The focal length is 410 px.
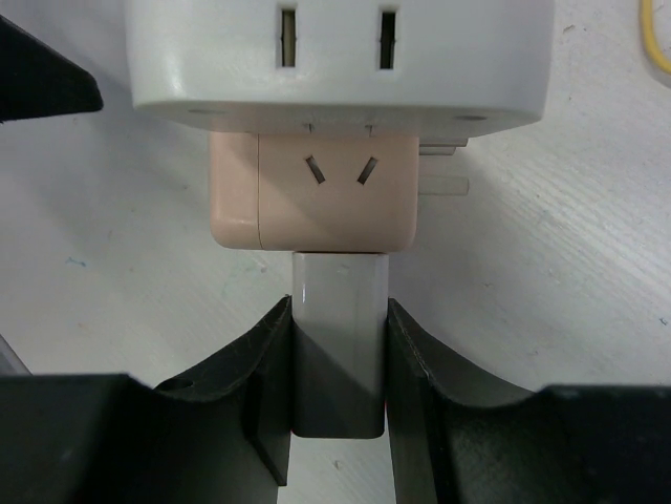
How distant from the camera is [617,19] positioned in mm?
140

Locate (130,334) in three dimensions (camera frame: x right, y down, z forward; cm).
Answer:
(-11.7, 4.1, 22.4)

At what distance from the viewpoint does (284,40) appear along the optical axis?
73 mm

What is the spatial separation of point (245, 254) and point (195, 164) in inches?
2.07

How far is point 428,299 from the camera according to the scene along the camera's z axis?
0.168 meters

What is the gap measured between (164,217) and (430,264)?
0.138 metres

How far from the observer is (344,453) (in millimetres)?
184

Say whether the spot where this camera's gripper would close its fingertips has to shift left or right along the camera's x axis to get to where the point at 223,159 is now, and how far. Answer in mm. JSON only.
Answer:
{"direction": "left", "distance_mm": 30}

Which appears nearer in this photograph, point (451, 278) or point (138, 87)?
point (138, 87)

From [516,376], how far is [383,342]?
6.9 cm

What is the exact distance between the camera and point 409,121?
8.5cm

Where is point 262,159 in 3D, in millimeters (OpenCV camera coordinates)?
(-21, -26, 107)

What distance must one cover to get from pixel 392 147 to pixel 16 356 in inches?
11.12

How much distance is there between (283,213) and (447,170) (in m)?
0.081

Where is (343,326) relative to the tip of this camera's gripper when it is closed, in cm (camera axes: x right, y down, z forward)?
(0.1, 0.1, -3.1)

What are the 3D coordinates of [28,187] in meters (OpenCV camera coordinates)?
(-0.191, -0.043, 0.246)

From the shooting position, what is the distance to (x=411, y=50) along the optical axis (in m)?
0.071

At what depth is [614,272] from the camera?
144mm

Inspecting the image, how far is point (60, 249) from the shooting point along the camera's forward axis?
9.43 inches

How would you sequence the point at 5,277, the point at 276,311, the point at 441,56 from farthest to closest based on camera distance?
the point at 5,277 > the point at 276,311 > the point at 441,56

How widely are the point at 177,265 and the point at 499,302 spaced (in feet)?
0.508

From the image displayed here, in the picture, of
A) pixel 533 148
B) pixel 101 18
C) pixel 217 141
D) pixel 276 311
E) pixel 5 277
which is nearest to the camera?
pixel 217 141

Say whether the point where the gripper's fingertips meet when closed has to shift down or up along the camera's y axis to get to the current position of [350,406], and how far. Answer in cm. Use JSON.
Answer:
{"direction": "down", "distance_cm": 2.5}

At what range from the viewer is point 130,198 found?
0.720ft

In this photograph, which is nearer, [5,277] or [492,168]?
[492,168]

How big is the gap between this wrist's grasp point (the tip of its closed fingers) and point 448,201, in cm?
6.0
